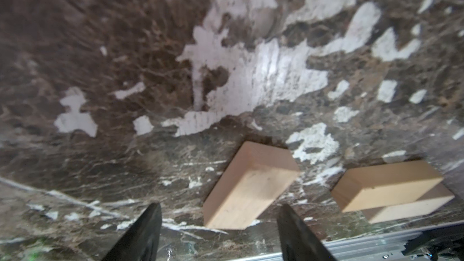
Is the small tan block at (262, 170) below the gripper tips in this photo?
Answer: No.
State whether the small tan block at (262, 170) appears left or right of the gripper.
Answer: Right.
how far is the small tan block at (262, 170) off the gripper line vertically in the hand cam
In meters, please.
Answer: Up by 0.028 m.
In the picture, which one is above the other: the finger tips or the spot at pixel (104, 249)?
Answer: The finger tips.
